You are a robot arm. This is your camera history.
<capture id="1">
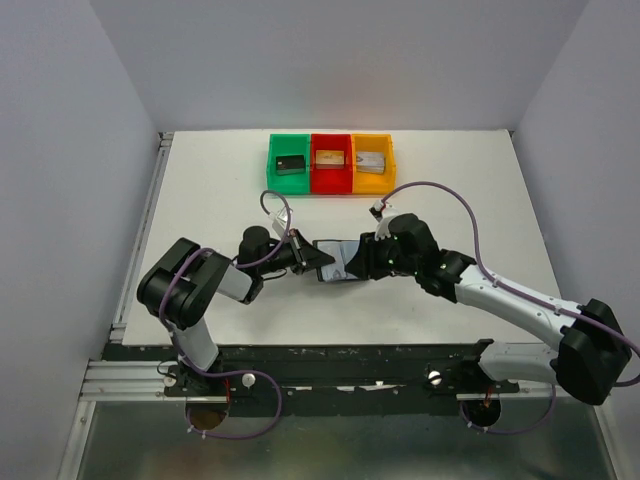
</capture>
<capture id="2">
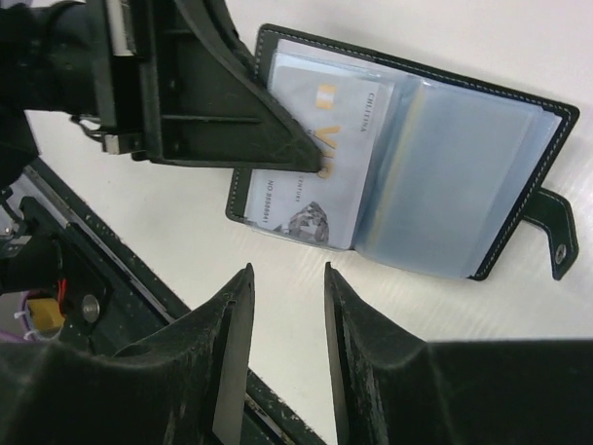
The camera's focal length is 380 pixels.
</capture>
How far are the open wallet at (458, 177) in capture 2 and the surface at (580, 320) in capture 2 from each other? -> About 4.4 in apart.
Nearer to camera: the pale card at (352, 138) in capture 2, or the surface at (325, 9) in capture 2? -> The pale card at (352, 138) in capture 2, I think.
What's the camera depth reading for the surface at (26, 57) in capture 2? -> The depth is 7.9 in.
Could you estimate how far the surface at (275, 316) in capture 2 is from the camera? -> 11.9 in.
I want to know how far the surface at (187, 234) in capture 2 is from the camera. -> 13.8 in.
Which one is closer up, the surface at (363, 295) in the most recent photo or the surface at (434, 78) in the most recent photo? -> The surface at (434, 78) in the most recent photo is in front.
